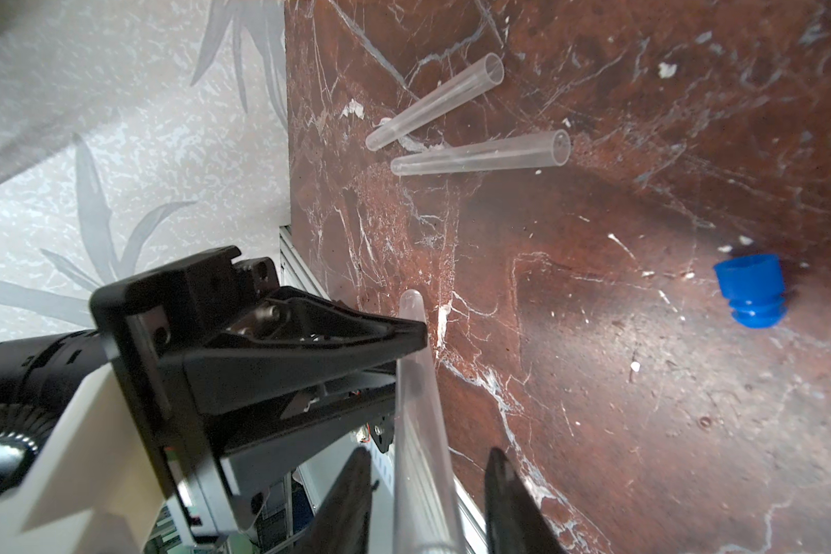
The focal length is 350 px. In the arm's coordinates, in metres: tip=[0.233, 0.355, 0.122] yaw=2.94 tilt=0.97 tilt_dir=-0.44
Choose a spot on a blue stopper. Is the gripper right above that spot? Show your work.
Blue stopper: at (750, 276)
Spot straight below the gripper: (426, 461)
Offset right in the picture ≈ 0.037 m
Offset up in the picture ≈ 0.041 m
Picture right, in the arm's axes = (cos(yaw), sin(yaw)) = (cos(2.94), sin(2.94)) = (-0.980, 0.200)
Picture up, in the arm's axes = (-sin(yaw), cos(yaw)) = (-0.200, -0.980)
Move = offset right × picture right + offset up × picture up = 0.037 × (-0.980, 0.200) + 0.041 × (-0.200, -0.980) = (-0.044, -0.033) m
New position = tip + move = (0.233, 0.355) + (-0.044, -0.033) = (0.189, 0.322) m
Length of the move = √((-0.044)² + (-0.033)²) = 0.055 m
Lined up (within 0.02 m)? 0.055 ≥ 0.02, so no
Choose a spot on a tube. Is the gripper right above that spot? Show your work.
Tube: at (482, 76)
Spot straight below the gripper: (426, 461)
Offset right in the picture ≈ -0.087 m (measured in the arm's xy plane; from this camera angle, the point appears right of the landing spot)
Offset up in the picture ≈ 0.115 m
Picture right, in the arm's axes = (cos(yaw), sin(yaw)) = (cos(2.94), sin(2.94)) = (-0.980, 0.200)
Picture up, in the arm's axes = (-sin(yaw), cos(yaw)) = (-0.200, -0.980)
Move = offset right × picture right + offset up × picture up = -0.087 × (-0.980, 0.200) + 0.115 × (-0.200, -0.980) = (0.062, -0.130) m
New position = tip + move = (0.233, 0.355) + (0.062, -0.130) = (0.295, 0.225) m
Length of the move = √(0.062² + (-0.130)²) = 0.144 m
Lined up (within 0.02 m)? 0.144 ≥ 0.02, so no
